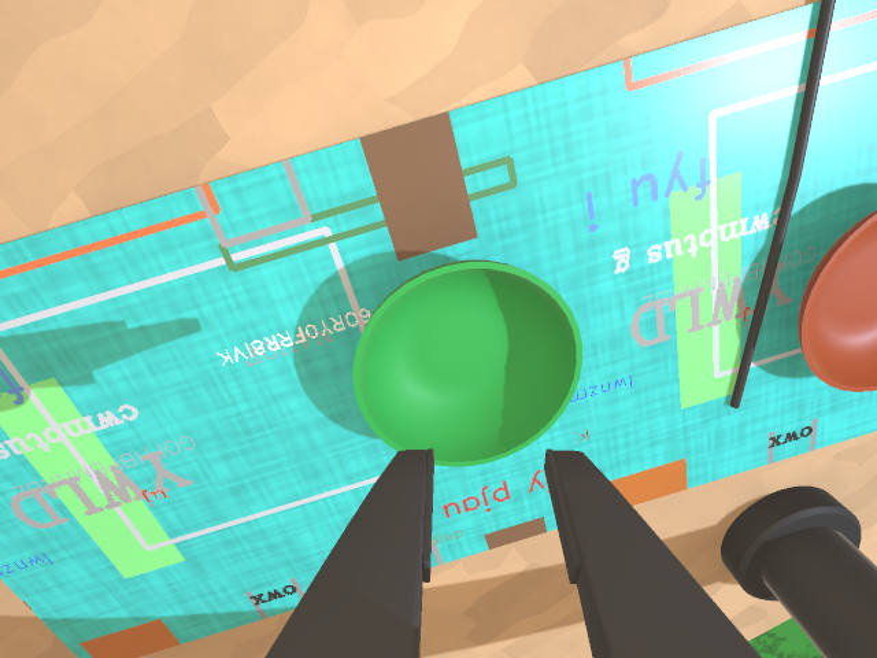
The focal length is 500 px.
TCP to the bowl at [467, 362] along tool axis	0.129 meters.
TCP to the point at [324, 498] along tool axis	0.114 meters.
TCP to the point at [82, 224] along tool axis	0.113 meters.
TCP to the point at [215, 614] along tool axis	0.095 meters.
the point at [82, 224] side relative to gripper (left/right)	Left.
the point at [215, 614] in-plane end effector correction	0.157 meters left, 0.228 meters down.
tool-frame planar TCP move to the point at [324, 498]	0.082 meters left, 0.141 meters down.
